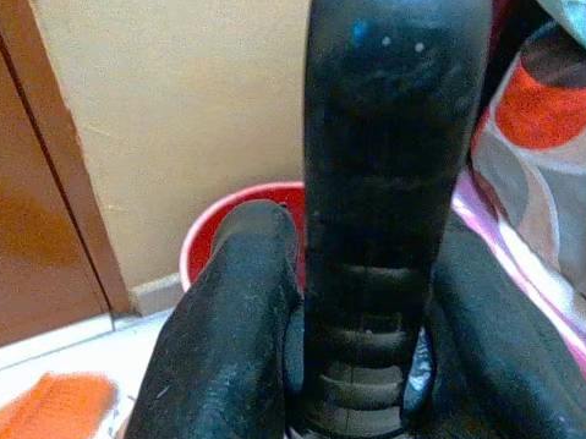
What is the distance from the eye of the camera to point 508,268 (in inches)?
23.46

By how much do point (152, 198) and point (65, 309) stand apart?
10.87 inches

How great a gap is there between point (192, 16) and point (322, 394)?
547 millimetres

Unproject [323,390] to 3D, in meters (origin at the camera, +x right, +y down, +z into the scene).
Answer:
(0.004, 0.023, 0.070)

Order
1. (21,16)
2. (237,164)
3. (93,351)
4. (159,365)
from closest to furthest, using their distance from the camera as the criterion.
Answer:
(159,365) < (21,16) < (237,164) < (93,351)

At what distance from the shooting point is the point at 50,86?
54.3 centimetres

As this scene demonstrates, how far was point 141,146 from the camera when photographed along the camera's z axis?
2.144 feet

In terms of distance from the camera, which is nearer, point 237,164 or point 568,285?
point 568,285

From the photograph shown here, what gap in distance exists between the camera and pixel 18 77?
20.82 inches

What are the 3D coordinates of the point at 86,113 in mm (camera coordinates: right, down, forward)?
(-244, -126, 588)

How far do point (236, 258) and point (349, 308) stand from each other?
0.018m

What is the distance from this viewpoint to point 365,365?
6.6 cm

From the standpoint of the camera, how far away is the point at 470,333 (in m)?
0.064

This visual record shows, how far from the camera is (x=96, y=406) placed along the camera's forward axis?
0.806 meters

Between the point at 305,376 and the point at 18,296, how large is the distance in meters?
0.837

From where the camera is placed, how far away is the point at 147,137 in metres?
0.645

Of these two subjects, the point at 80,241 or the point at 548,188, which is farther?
the point at 80,241

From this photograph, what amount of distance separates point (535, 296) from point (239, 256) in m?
0.582

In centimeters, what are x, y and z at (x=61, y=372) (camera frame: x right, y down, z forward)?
(-37.7, 24.9, 83.9)

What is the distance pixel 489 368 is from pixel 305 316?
24 mm

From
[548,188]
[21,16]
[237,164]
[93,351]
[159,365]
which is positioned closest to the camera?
[159,365]

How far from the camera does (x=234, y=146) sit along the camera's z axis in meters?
0.710

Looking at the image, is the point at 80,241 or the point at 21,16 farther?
the point at 80,241
